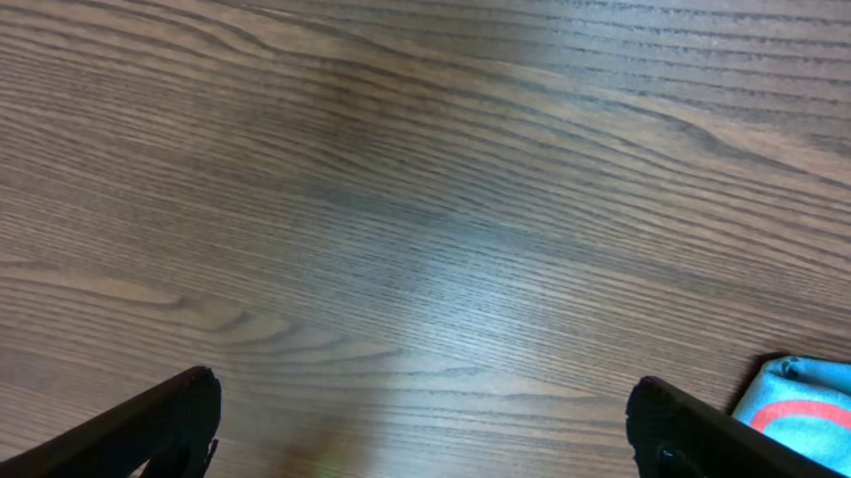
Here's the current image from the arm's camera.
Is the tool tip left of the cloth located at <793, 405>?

Yes.

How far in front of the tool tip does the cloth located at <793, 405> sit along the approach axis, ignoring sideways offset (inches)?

3.8

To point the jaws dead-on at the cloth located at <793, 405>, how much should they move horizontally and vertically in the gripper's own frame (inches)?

7.8 right, 4.3 down

